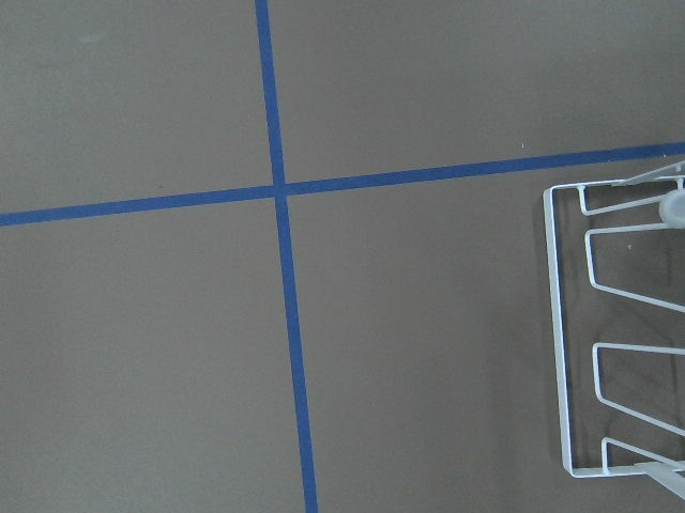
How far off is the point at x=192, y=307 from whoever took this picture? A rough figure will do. Close to 0.41m.
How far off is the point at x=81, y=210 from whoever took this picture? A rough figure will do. Close to 0.41m.
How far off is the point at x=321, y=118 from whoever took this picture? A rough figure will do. Close to 0.41m.
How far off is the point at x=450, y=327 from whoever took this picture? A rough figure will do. Close to 0.40m.
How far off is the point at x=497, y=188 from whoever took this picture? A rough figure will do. Close to 0.40m.
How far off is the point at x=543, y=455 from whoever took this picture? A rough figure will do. Close to 0.40m.
